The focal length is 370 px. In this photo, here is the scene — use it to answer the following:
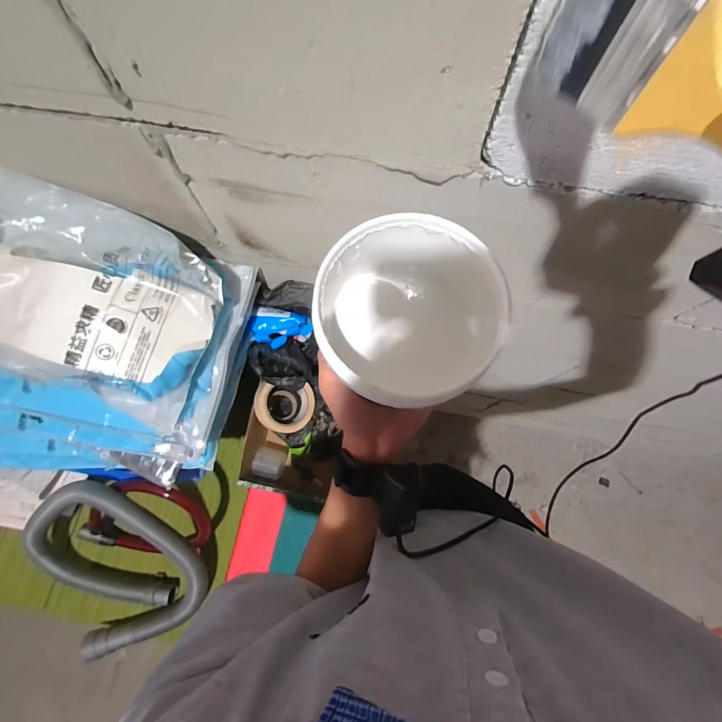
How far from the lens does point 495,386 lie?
934mm

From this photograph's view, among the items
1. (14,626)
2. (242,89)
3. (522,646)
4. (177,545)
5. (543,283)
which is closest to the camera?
(522,646)

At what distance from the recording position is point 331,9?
218 mm

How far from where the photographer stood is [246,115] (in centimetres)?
30.5

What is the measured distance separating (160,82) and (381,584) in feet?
1.39

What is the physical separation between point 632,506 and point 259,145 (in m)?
1.60

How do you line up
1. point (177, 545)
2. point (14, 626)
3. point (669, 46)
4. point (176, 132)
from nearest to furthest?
point (669, 46) < point (176, 132) < point (177, 545) < point (14, 626)

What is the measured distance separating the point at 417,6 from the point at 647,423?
1.57m

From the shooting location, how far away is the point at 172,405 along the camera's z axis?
0.48 m

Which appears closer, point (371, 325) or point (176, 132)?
point (371, 325)

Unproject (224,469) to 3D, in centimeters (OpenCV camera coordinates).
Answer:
(-26.2, 20.8, 70.5)

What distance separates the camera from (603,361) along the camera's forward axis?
2.150ft

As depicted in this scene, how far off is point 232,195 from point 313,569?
408 mm

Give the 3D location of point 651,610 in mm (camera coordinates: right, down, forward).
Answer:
(209, 179, 264)

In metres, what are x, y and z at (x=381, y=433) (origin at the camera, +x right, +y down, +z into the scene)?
(0.019, 0.066, 0.333)

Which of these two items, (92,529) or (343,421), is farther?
(92,529)

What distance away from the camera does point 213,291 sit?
1.602 feet

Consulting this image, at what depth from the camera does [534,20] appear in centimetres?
20.6

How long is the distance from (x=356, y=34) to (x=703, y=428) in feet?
5.26

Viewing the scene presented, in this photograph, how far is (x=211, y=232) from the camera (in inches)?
19.48

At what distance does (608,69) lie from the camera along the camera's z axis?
7.03 inches

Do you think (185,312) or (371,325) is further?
(185,312)

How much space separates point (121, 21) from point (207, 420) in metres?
0.41
